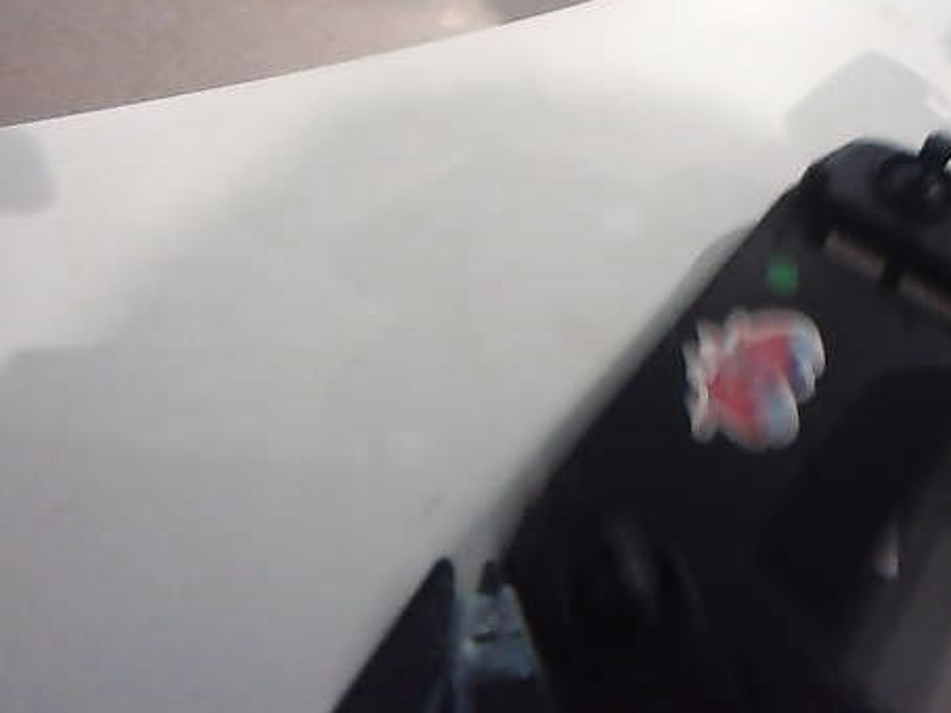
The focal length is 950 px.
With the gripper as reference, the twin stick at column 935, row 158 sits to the right.
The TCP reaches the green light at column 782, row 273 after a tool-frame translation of 79 millimetres to the right, 82 millimetres down and 190 millimetres forward.
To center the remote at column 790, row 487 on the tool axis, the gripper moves 72 millimetres to the right and 109 millimetres down.
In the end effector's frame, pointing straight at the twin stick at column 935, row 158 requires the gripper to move down.
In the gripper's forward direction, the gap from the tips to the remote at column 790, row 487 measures 125 millimetres.
